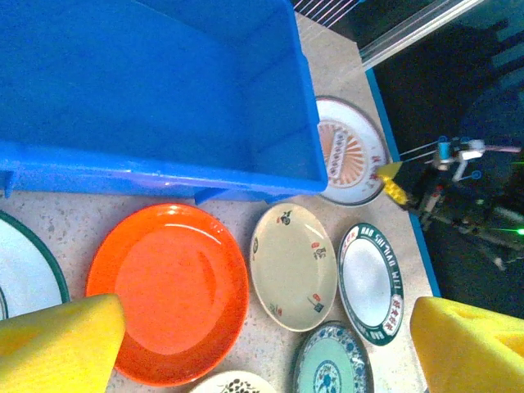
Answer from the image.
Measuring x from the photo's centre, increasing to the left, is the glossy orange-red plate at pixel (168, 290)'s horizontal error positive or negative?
positive

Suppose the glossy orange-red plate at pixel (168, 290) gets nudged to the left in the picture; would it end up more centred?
no

